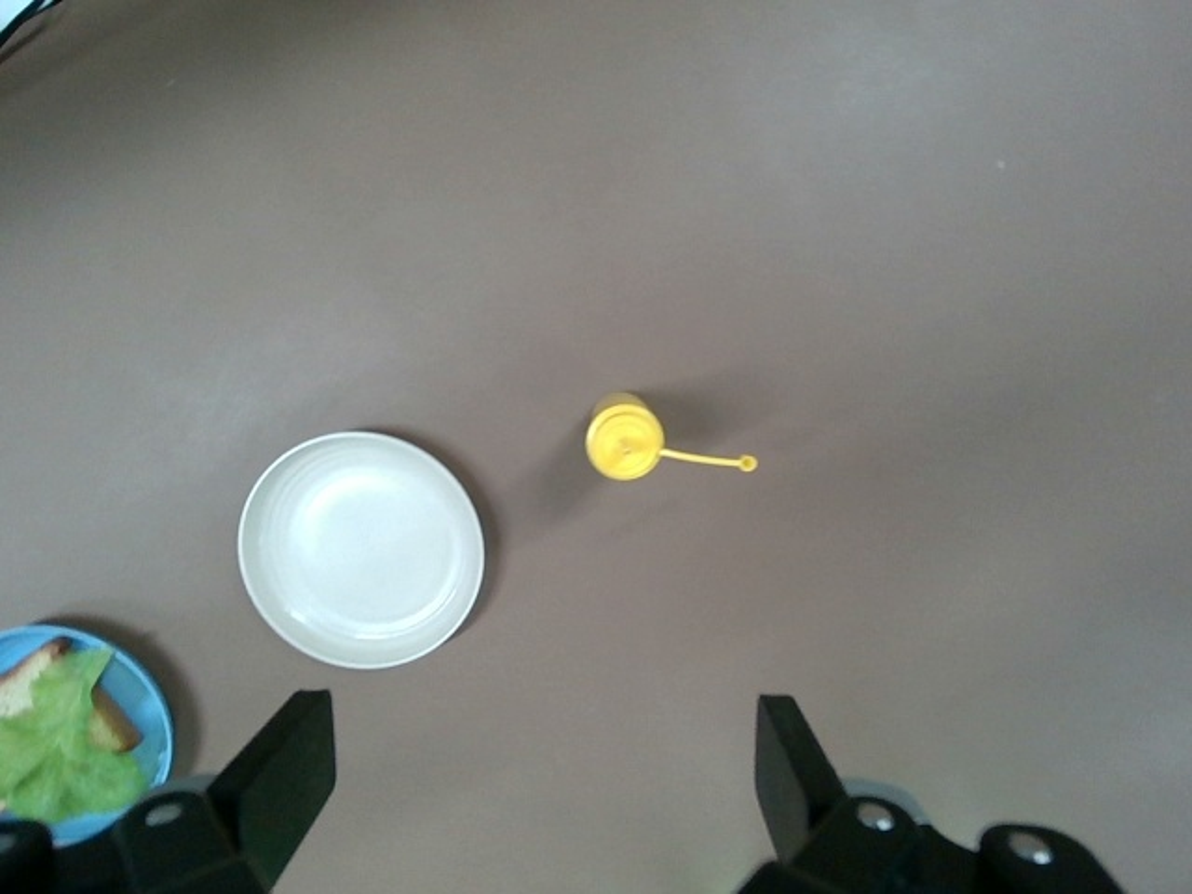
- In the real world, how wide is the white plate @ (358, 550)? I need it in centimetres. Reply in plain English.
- Close to 19.7 centimeters.
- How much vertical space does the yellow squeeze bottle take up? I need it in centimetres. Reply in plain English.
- It's 14.9 centimeters tall.
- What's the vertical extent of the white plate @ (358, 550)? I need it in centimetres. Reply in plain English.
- It stands 2.2 centimeters high.
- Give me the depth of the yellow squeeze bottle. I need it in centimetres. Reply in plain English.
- Approximately 44.1 centimeters.
